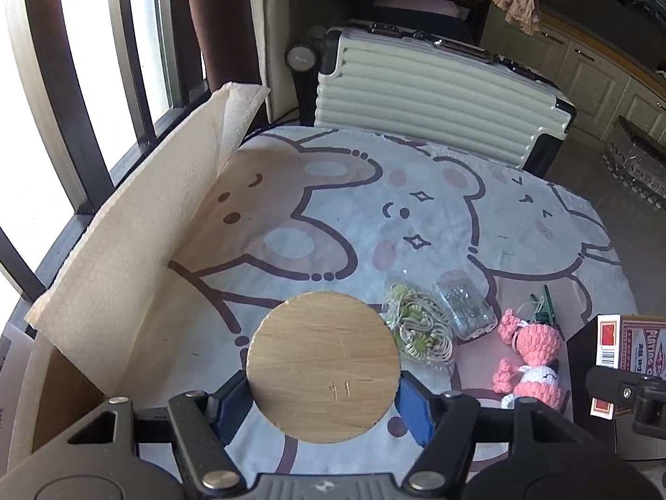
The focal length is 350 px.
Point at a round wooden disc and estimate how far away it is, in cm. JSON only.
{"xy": [323, 364], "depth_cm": 12.4}
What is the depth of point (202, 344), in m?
0.317
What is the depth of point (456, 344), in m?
0.340
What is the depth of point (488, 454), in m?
0.260
